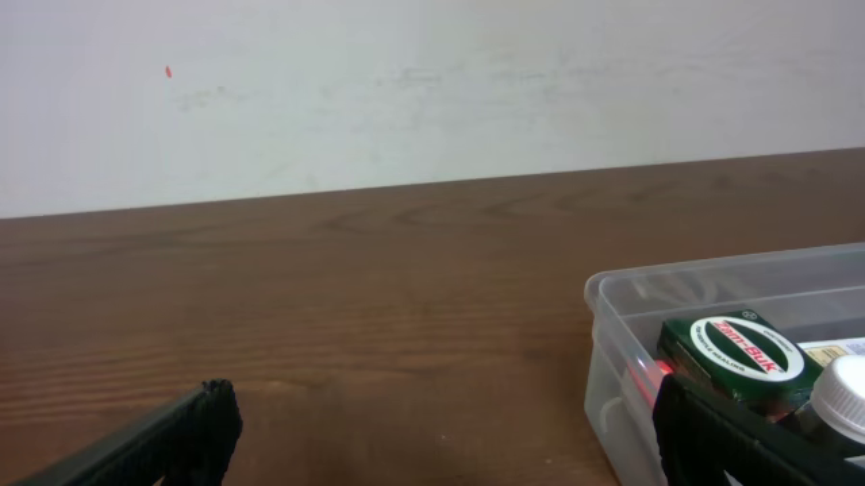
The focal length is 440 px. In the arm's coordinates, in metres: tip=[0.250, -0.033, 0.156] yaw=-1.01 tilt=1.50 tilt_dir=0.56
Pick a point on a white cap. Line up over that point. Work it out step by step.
White cap: at (839, 385)
Spot straight below the gripper: below the image
Offset right in the image ≈ 0.151 m
Offset up in the image ≈ 0.049 m
Image right, in the arm's axes = (cos(yaw), sin(yaw)) = (cos(-1.01), sin(-1.01)) = (0.532, -0.847)
Image up, in the arm's axes = (-sin(yaw), cos(yaw)) = (0.847, 0.532)
Move = offset right × image right + offset up × image up = 0.151 × (0.532, -0.847) + 0.049 × (0.847, 0.532) = (0.122, -0.102) m
Goal = tip + move = (0.250, -0.033) + (0.122, -0.102) = (0.372, -0.135) m
Length of the move = √(0.122² + (-0.102)²) = 0.159 m
Lined up already (within 0.02 m)? 0.159 ≥ 0.02, so no
